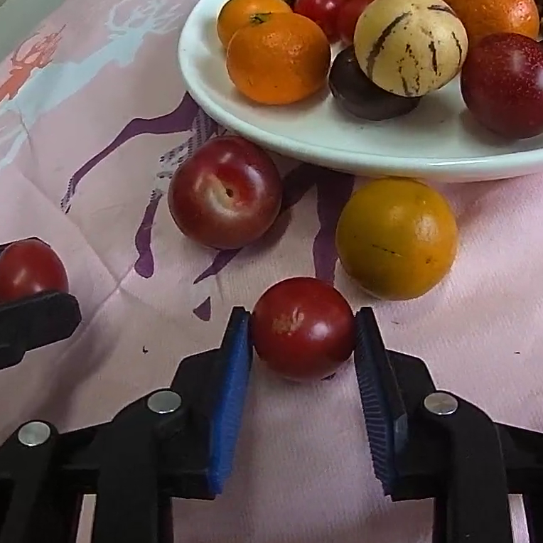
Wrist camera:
<question>how far apart the tomato at pixel (304, 329) and the yellow fruit at pixel (395, 238)
(Unit: m) Leave out the unit.</question>
<answer>0.04</answer>
<question>Can you estimate how wide the yellow fruit actually is in m? Leave out the unit.</question>
<answer>0.04</answer>
<question>Give the depth of the tomato relative to the camera. (Unit: m) Leave out the unit.</question>
<answer>0.11</answer>
<question>how far away is the yellow fruit from the camera in this shot
(Unit: m) Leave out the unit.</question>
<answer>0.12</answer>
